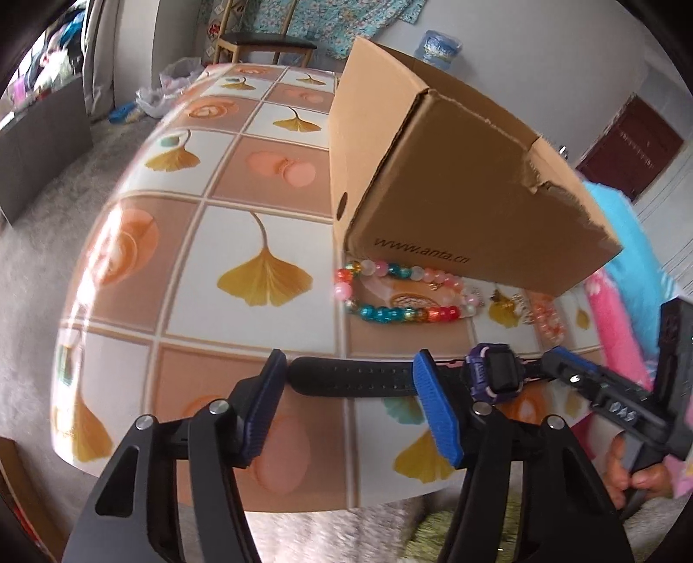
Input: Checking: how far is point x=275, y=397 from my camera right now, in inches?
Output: Roughly 3.7 in from the viewpoint.
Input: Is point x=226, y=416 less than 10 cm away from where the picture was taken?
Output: Yes.
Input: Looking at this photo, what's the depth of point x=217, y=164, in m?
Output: Around 0.176 m.
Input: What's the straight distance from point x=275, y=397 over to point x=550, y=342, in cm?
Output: It's about 26.3 cm.
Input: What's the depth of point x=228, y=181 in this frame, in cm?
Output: Roughly 17.2 cm.
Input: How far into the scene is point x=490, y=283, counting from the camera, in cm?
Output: That's 21.4 cm.
